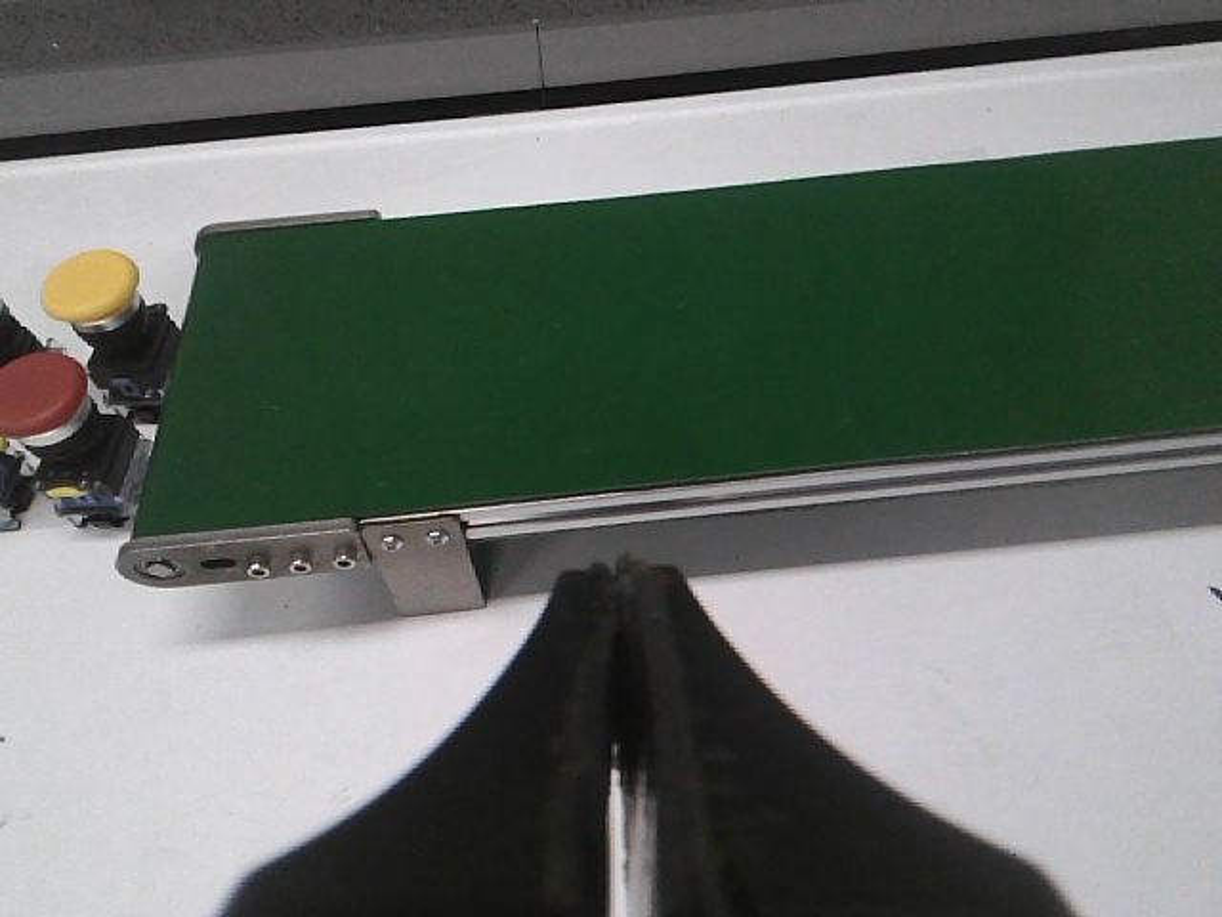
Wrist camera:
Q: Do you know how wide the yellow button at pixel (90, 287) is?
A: 1.4 in
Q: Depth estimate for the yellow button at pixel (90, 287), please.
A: 14.8 in
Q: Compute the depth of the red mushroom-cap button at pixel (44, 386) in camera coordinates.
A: 13.6 in
